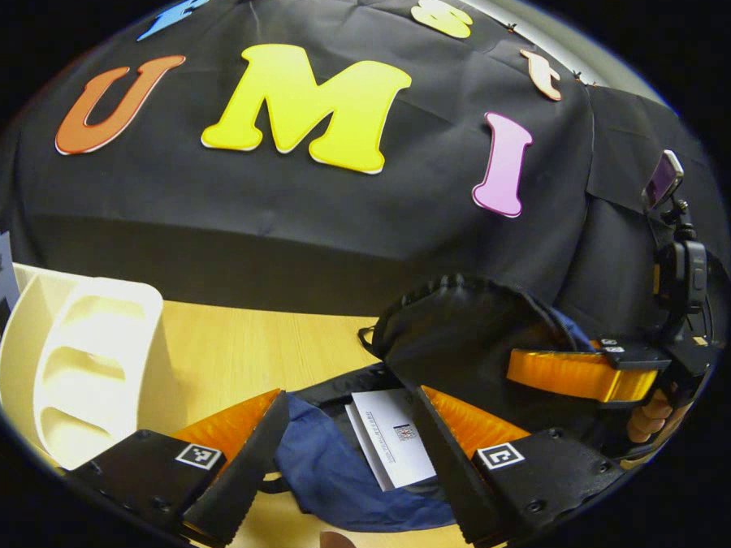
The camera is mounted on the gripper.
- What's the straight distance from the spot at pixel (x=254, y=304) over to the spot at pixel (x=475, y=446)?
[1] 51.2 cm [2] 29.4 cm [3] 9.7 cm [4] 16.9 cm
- 1
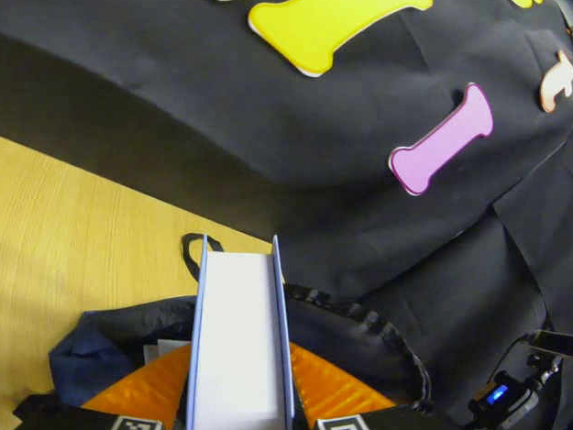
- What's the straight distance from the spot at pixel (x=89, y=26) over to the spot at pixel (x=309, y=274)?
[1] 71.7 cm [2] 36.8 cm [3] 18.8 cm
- 1
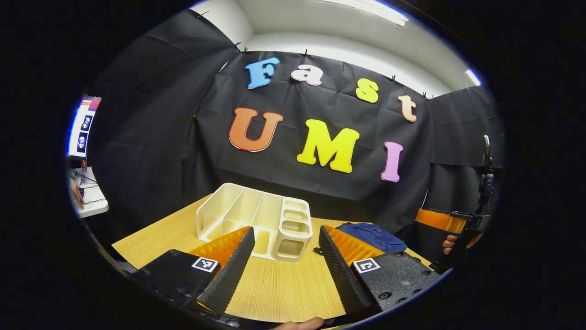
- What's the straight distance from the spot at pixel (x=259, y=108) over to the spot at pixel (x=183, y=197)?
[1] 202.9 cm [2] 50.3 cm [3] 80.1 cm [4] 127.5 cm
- 3
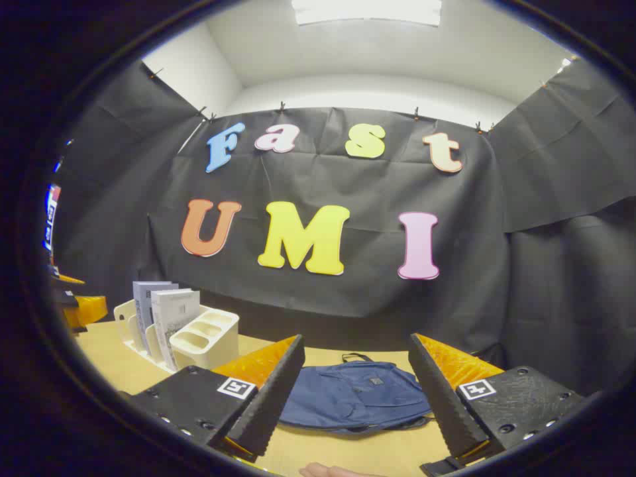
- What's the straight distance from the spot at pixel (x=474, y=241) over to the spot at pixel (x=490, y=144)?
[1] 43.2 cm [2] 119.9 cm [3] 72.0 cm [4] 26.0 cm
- 3
